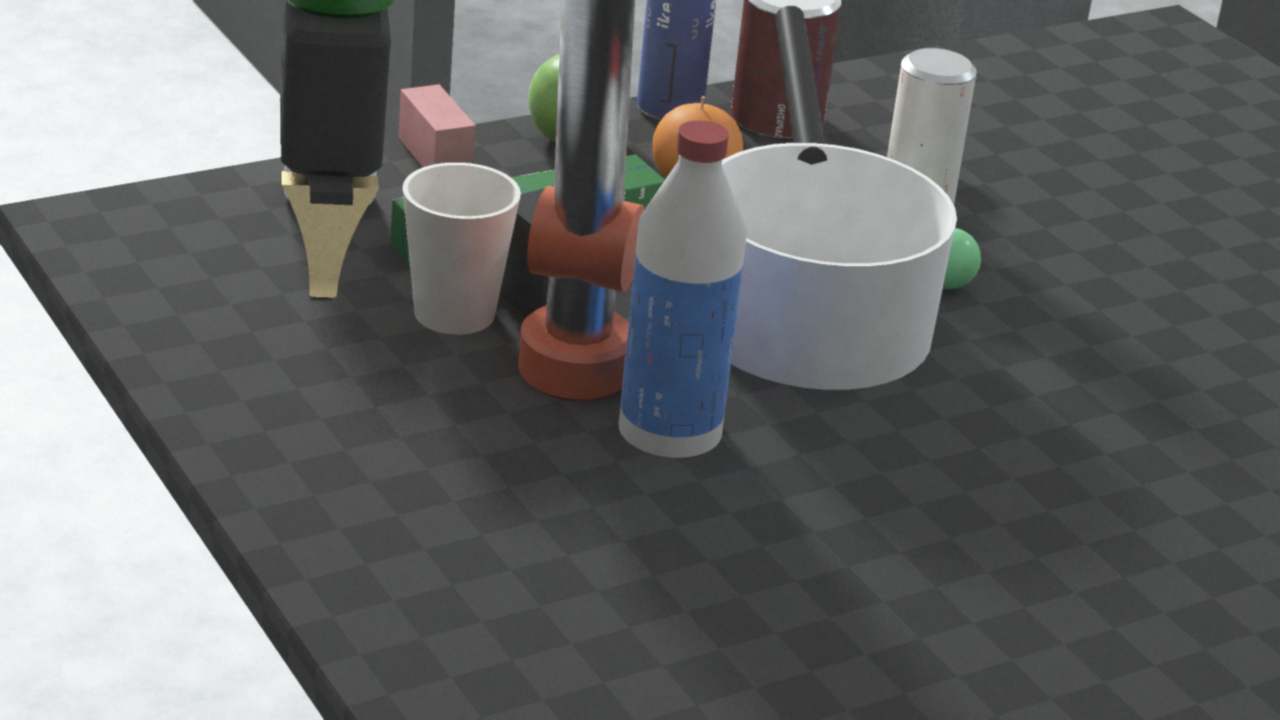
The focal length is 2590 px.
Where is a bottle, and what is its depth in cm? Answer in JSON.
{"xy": [684, 303], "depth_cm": 155.6}
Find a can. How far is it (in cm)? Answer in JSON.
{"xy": [933, 115], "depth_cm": 182.2}
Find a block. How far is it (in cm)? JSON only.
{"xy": [435, 127], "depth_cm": 188.1}
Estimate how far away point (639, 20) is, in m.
4.062
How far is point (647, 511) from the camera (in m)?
1.562
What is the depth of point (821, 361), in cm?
168.6
